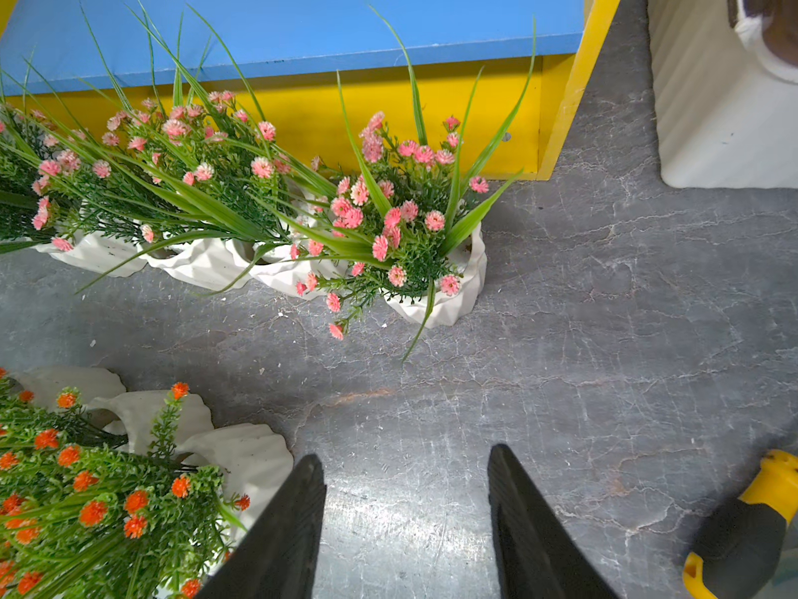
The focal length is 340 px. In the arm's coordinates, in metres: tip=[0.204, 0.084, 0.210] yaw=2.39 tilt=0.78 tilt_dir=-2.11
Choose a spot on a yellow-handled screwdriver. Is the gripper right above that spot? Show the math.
Yellow-handled screwdriver: at (757, 518)
Where the gripper would land: (448, 426)
Offset right in the picture ~ 0.195 m
Offset up in the picture ~ -0.046 m
Picture right, in the arm's axes = (cos(yaw), sin(yaw)) = (cos(2.39), sin(2.39)) = (-0.731, 0.683)
Picture up, in the arm's axes = (-sin(yaw), cos(yaw)) = (-0.683, -0.731)
Move = offset right * picture right + offset up * picture up = 0.195 * (-0.731, 0.683) + (-0.046) * (-0.683, -0.731) = (-0.111, 0.167) m
Target = tip + move = (0.204, 0.084) + (-0.111, 0.167) = (0.093, 0.251) m
Length of the move = sqrt((-0.111)**2 + 0.167**2) = 0.201 m
Lined up (within 0.02 m)? 0.201 >= 0.02, so no
